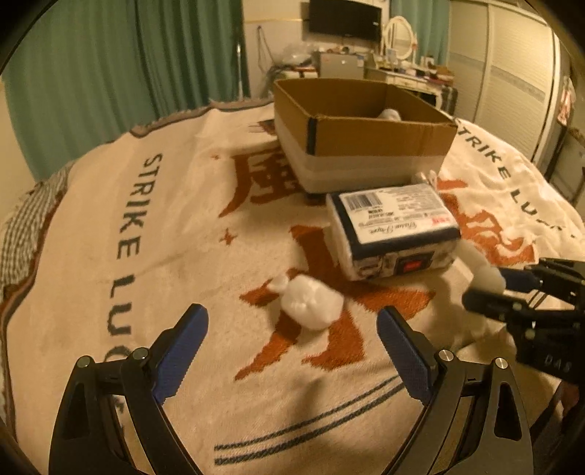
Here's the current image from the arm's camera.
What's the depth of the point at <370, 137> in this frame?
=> 19.2 centimeters
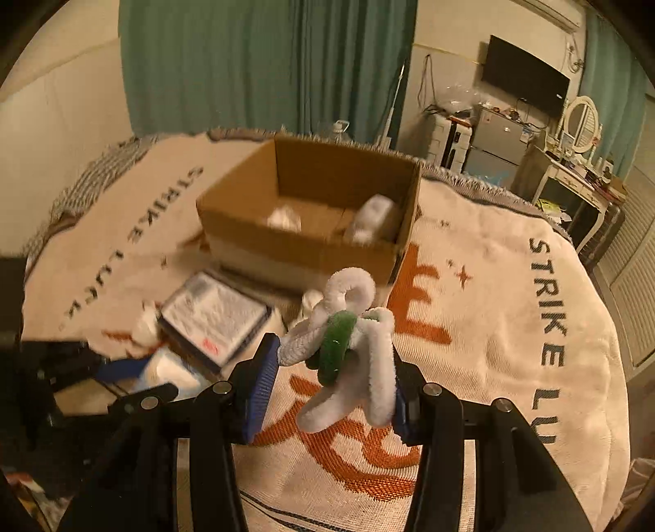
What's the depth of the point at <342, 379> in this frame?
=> 9.7 centimeters
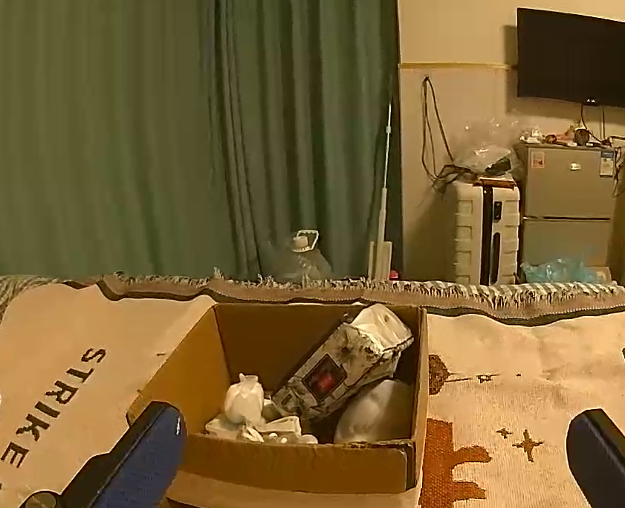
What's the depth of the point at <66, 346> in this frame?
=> 60.8 centimeters
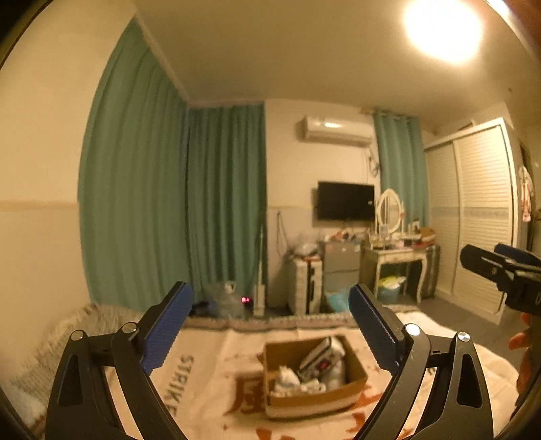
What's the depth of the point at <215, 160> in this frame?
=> 224.5 centimeters
